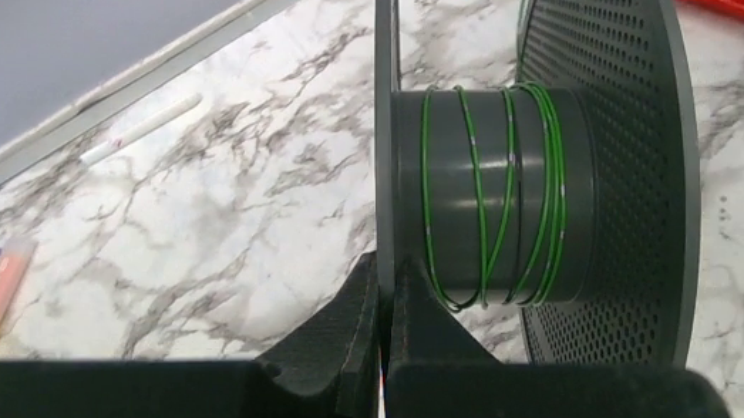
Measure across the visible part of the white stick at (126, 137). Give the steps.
Real size ~ 12.7 cm
Edges: (82, 161), (201, 97)
Apparent size = sqrt((201 - 82)**2 + (161 - 97)**2) = 135 px
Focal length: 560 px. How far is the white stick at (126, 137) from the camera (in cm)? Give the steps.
Distance = focal length * real size / apparent size = 560 * 12.7 / 135 = 52.7 cm
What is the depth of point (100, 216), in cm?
51.5
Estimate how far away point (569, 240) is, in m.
0.17
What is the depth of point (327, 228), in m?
0.51
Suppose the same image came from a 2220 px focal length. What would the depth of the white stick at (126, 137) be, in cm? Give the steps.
Distance = focal length * real size / apparent size = 2220 * 12.7 / 135 = 208.8 cm
